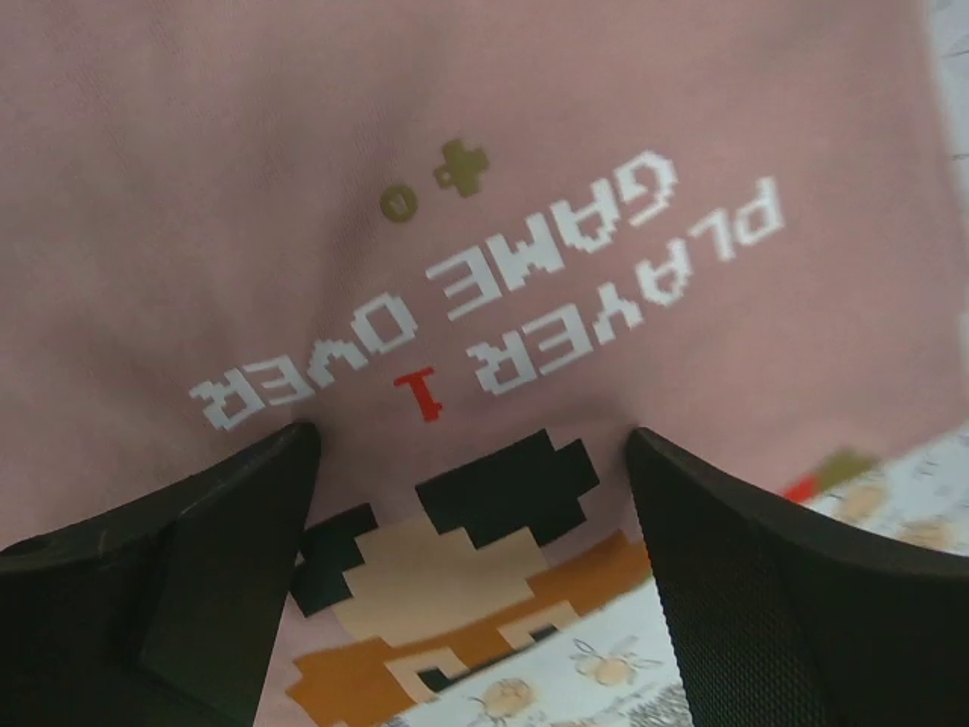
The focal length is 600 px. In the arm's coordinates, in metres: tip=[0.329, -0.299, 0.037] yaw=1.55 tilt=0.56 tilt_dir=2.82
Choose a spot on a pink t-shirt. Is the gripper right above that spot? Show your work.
Pink t-shirt: pixel (451, 234)
Spot straight below the gripper: (467, 440)
Error right in the image ~ -0.004 m
Error up in the image ~ 0.052 m
Image right, in the arm's axes = (cos(yaw), sin(yaw)) = (cos(1.55), sin(1.55)) = (0.021, 1.000)
Image up, in the arm's axes = (-sin(yaw), cos(yaw)) = (-1.000, 0.021)
Move = error right * image right + error up * image up = -0.004 * (0.021, 1.000) + 0.052 * (-1.000, 0.021) = (-0.052, -0.003) m
Target = tip + move = (0.329, -0.299) + (-0.052, -0.003) = (0.277, -0.302) m
Distance to move = sqrt((-0.052)**2 + (-0.003)**2) = 0.052 m
Lined up (within 0.02 m)? 0.052 >= 0.02, so no
